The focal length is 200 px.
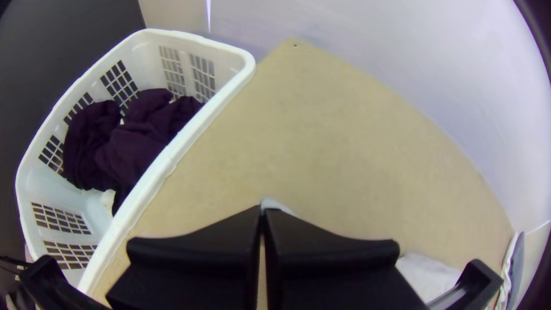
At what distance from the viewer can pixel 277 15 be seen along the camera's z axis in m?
0.456

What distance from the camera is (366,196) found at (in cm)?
22.9

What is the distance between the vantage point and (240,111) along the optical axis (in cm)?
27.0

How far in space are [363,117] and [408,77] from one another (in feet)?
0.881

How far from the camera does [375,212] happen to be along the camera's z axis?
0.719ft

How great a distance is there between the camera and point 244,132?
0.837 feet

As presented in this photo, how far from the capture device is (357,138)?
0.266 m

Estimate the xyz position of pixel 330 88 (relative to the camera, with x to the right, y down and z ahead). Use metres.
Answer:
(0.117, -0.118, 0.306)

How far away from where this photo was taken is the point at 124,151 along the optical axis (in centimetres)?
27.2

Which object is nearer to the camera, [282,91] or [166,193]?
[166,193]

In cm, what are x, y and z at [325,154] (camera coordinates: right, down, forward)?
(8.3, -0.5, 25.0)

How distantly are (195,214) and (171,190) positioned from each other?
0.042 meters

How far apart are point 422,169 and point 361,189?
145 mm

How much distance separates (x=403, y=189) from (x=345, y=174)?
103 mm

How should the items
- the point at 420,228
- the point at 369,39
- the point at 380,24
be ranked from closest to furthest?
the point at 420,228 < the point at 380,24 < the point at 369,39

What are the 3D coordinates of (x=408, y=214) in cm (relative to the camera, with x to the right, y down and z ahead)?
(21.1, 8.1, 21.9)

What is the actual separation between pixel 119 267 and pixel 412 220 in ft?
1.304

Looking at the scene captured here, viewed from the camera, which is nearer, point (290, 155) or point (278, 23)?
point (290, 155)

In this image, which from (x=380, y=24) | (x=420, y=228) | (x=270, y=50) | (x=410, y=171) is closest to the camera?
(x=420, y=228)

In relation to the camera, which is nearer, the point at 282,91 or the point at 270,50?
the point at 282,91

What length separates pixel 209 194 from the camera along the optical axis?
0.218 meters

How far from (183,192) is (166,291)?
7.75 inches

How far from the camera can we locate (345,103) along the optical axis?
0.293 metres
